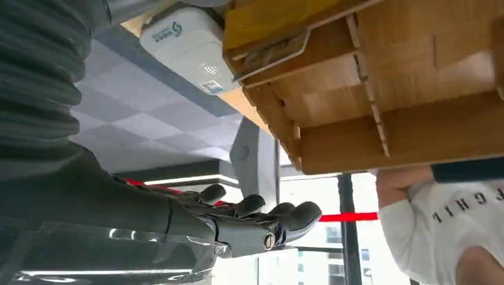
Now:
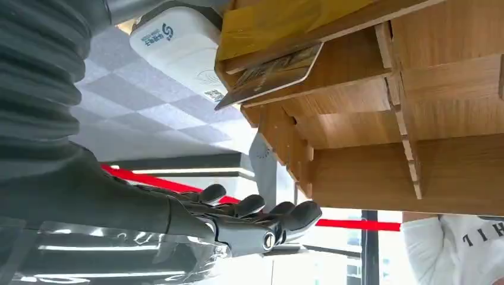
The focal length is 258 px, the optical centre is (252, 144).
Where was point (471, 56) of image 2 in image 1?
[411, 37]
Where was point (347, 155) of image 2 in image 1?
[328, 130]
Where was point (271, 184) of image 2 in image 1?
[253, 185]
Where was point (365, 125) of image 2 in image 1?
[341, 102]
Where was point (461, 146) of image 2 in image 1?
[415, 113]
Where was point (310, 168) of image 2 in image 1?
[298, 144]
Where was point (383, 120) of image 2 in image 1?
[355, 96]
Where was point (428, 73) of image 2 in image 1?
[385, 53]
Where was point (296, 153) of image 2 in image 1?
[286, 131]
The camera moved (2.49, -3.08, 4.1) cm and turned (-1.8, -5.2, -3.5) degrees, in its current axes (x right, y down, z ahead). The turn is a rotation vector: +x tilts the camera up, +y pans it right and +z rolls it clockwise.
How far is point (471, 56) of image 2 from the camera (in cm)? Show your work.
Match in image 1: (411, 37)
Lens distortion: small
Without the rotation = (411, 37) rotated by (1.8, 5.2, 3.5) degrees = (455, 31)
Shift in y = 31 − 56 = -25 px
Pixels from centre = 31 − 144 = -113 px
Depth = (focal length × move down − pixels from centre × move ahead) ÷ shift = (258 × (-3.08) − (-113) × 4.1) ÷ (-25) = (-794.64 − (-463.3)) ÷ (-25) = -331.34 ÷ (-25) = 13.3 cm
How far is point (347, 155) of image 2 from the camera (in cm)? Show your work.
Match in image 1: (328, 130)
Lens distortion: small
Without the rotation = (328, 130) rotated by (1.8, 5.2, 3.5) degrees = (355, 127)
Shift in y = 127 − 155 = -28 px
Pixels from centre = 127 − 144 = -17 px
Depth = (focal length × move down − pixels from centre × move ahead) ÷ shift = (258 × (-3.08) − (-17) × 4.1) ÷ (-28) = (-794.64 − (-69.7)) ÷ (-28) = -724.94 ÷ (-28) = 25.9 cm
